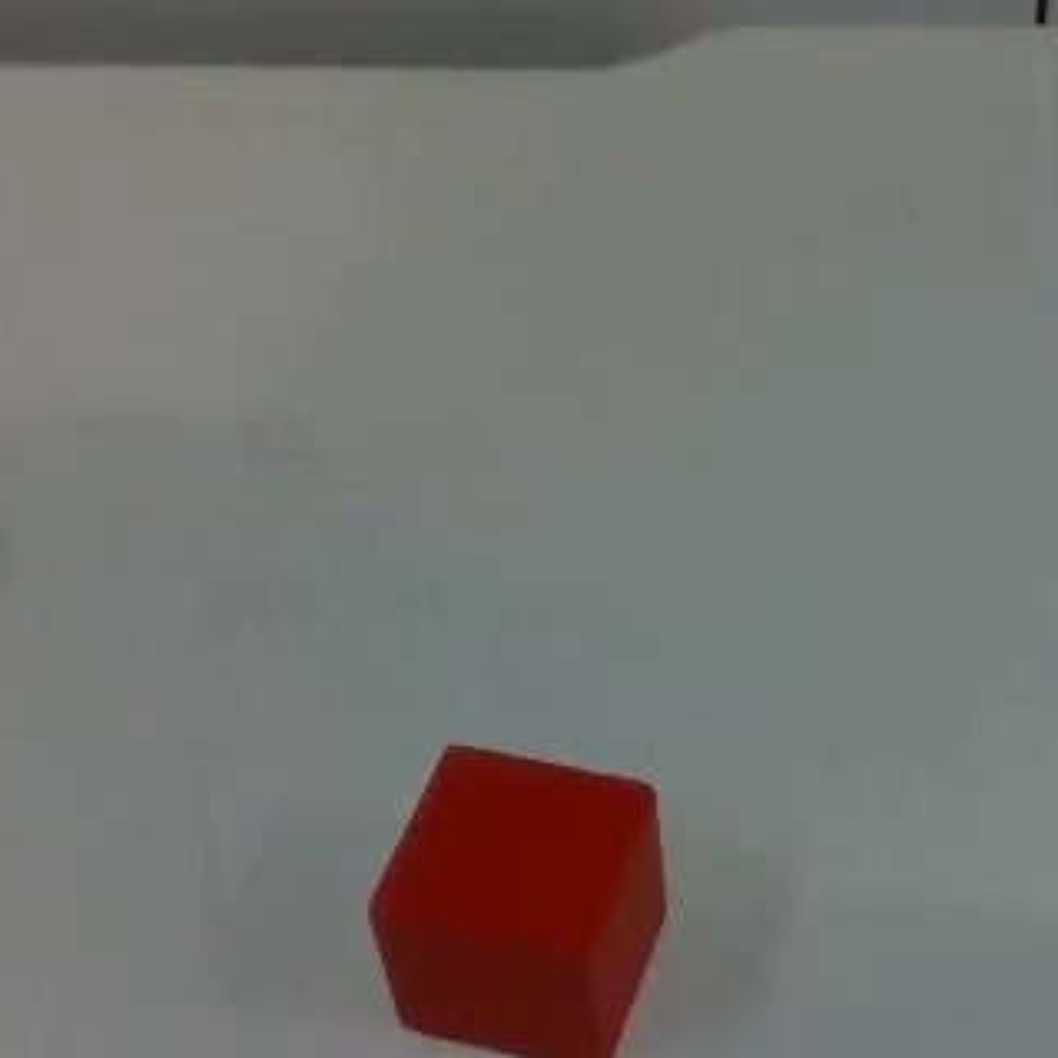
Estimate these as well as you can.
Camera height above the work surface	39 centimetres
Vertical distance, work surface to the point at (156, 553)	0 centimetres
